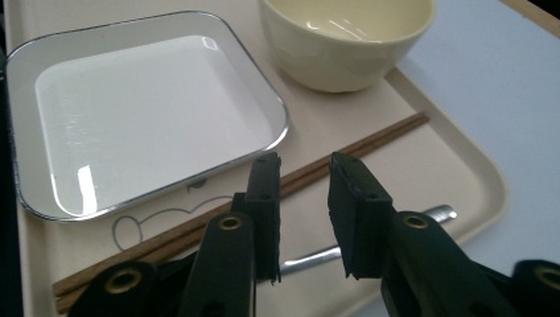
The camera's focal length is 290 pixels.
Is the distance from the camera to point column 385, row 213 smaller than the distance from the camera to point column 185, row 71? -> Yep
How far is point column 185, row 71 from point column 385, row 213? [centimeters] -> 19.9cm
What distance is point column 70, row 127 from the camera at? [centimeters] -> 18.5cm
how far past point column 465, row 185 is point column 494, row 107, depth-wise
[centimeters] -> 5.0cm
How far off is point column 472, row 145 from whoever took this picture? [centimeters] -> 19.7cm
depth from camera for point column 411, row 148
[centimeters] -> 20.5cm
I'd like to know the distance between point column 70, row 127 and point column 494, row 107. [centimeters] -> 32.5cm
